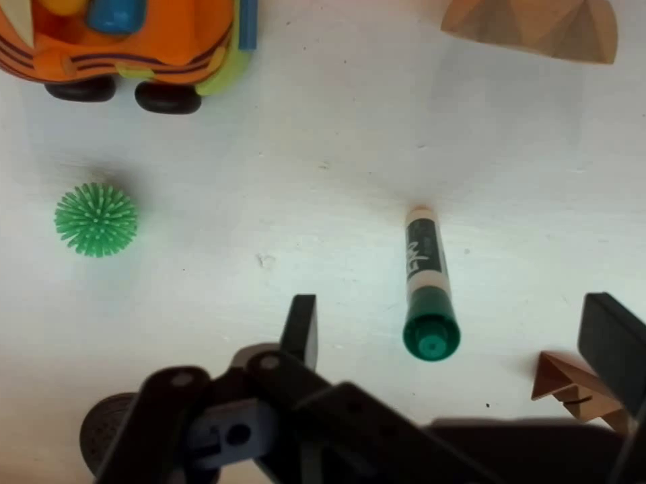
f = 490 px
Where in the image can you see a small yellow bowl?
not in view
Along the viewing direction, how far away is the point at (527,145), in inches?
9.3
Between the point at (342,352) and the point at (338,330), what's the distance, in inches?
0.6
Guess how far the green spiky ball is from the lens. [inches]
9.9
